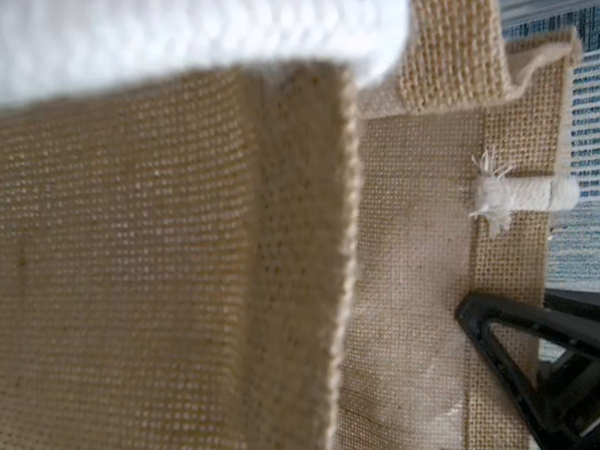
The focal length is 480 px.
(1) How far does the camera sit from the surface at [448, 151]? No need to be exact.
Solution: ~231 millimetres.
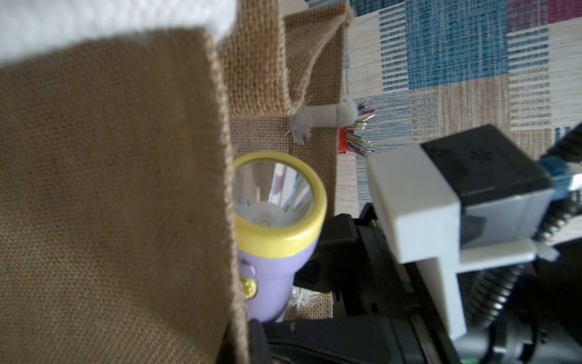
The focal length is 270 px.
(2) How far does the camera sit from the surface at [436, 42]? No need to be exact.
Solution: ~711 millimetres.
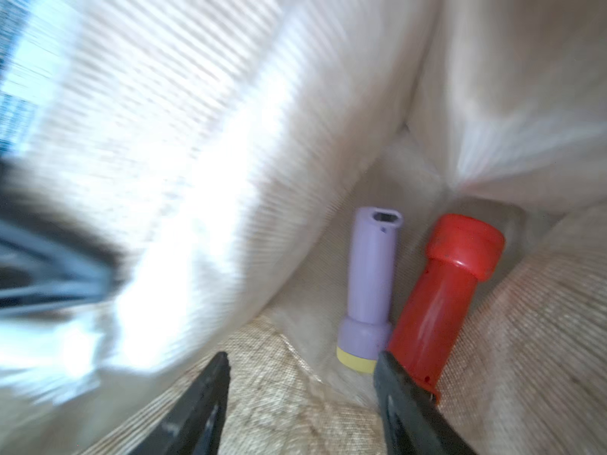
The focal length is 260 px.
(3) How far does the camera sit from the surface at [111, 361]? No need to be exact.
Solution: ~93 millimetres.
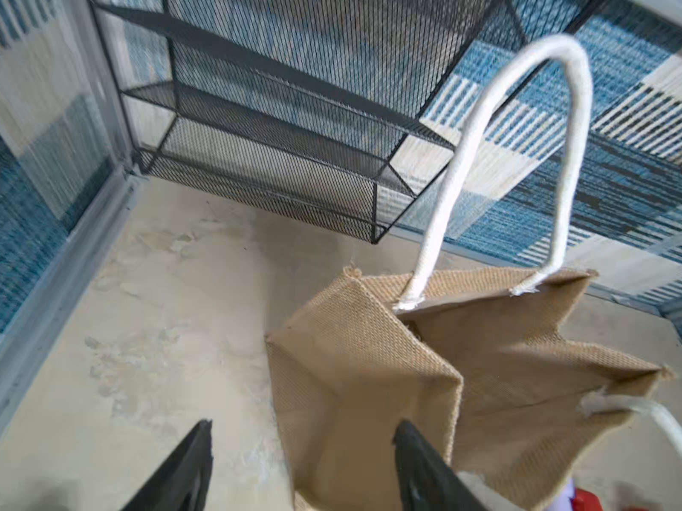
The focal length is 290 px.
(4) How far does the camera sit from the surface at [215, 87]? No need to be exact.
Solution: ~372 millimetres.
